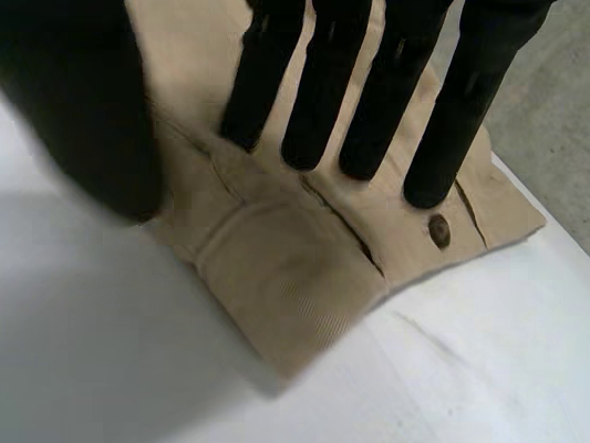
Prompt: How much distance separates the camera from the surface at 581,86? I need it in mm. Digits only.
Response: 581

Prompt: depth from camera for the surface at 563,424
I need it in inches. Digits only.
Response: 8.3

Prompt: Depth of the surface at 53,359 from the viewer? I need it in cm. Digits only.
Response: 10.8

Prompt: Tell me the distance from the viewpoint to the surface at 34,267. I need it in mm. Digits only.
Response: 119

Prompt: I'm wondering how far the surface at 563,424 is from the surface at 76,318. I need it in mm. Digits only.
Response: 223

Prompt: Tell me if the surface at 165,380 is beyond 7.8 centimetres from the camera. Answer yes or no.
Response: yes

